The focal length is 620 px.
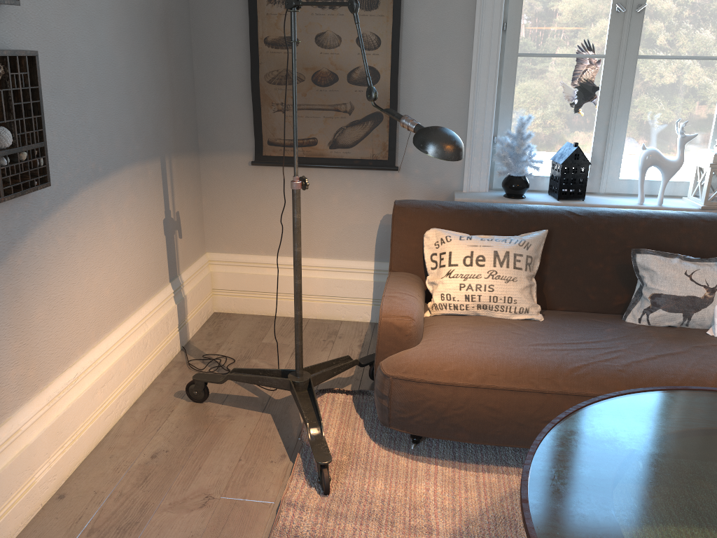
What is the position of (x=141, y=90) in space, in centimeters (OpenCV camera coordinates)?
(-94, -76, 269)

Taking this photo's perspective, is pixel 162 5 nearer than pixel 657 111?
Yes

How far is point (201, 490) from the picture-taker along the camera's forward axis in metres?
2.17

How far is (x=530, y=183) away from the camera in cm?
326

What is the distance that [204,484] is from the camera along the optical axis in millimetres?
2202

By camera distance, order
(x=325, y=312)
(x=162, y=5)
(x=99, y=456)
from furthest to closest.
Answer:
(x=325, y=312) → (x=162, y=5) → (x=99, y=456)

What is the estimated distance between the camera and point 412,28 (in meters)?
3.06

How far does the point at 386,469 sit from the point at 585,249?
4.13ft

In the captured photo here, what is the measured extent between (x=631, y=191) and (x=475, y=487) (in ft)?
6.05

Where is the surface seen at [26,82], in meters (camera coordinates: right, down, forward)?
(-0.98, -0.54, 1.84)

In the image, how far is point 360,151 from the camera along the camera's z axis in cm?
325

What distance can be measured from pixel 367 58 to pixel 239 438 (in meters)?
1.90

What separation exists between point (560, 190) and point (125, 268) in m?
2.07

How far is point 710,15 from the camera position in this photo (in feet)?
9.57

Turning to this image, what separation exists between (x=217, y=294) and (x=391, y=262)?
1.28 metres

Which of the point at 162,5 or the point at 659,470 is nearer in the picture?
the point at 659,470

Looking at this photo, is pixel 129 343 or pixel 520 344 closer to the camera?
pixel 520 344

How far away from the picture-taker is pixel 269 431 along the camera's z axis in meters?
2.52

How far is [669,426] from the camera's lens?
67.9 inches

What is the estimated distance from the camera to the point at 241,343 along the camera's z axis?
128 inches

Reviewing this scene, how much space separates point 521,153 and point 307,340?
146 centimetres

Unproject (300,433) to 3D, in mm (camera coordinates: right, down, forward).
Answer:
(-236, 679, 2506)

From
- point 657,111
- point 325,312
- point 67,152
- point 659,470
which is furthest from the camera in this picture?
point 325,312
